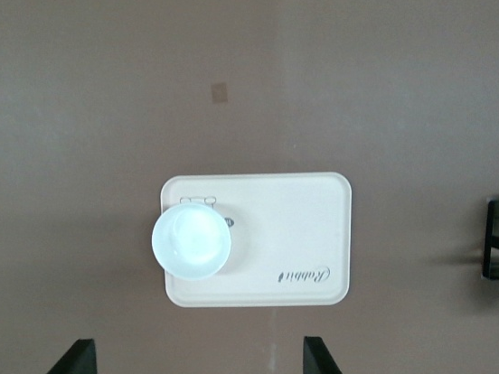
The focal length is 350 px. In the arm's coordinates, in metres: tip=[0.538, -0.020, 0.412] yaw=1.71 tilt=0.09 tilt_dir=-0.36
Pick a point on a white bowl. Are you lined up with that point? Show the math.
White bowl: pixel (191, 235)
Where the gripper would land: (228, 207)
Gap right in the image ~ -0.059 m
Gap up in the image ~ -0.042 m
Image right, in the arm's axes = (cos(yaw), sin(yaw)) = (cos(1.71), sin(1.71)) = (-0.139, 0.990)
Image up, in the arm's axes = (-sin(yaw), cos(yaw)) = (-0.990, -0.139)
Move = gap right * image right + gap up * image up = -0.059 * (-0.139, 0.990) + (-0.042) * (-0.990, -0.139) = (0.050, -0.053) m
New position = tip + move = (0.538, -0.020) + (0.050, -0.053) = (0.588, -0.073) m
Distance to move = sqrt(0.050**2 + (-0.053)**2) = 0.073 m
Lined up (within 0.02 m)? 0.073 >= 0.02, so no
